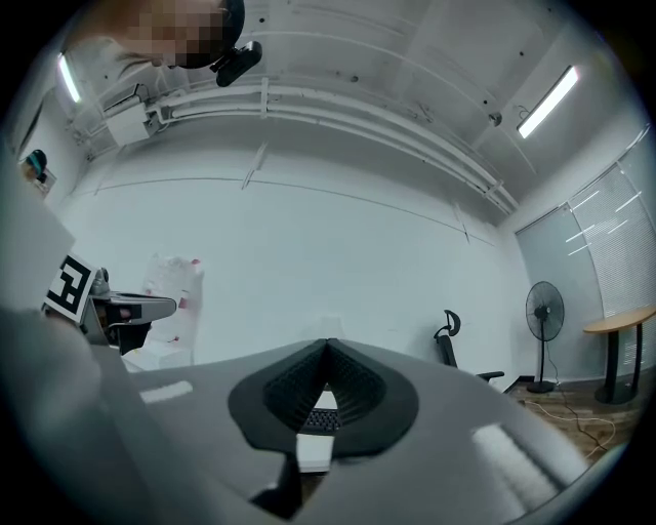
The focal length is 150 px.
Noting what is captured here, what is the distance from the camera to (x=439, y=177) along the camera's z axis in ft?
6.850

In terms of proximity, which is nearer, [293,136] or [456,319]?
[456,319]

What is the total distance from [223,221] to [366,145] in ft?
6.750

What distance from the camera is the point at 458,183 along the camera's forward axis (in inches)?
84.98

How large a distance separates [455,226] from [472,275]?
2.174 feet

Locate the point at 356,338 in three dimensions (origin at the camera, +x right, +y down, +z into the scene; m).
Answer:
(0.170, 0.491, 0.914)

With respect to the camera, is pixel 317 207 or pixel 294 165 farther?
pixel 294 165

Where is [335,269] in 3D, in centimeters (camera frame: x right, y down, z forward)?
(4.4, 5.4, 106.2)

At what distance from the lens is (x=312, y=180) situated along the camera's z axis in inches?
52.37

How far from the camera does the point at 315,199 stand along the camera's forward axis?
4.114ft

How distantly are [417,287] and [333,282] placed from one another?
713 mm

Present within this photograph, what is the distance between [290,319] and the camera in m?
0.878

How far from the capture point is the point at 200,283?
2.698ft

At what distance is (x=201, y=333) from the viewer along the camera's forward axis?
2.364ft

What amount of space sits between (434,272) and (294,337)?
1288 millimetres

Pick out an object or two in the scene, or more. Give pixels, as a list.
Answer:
- keyboard [323,419]

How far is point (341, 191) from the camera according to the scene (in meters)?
1.360

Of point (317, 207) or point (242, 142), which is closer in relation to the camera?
point (317, 207)
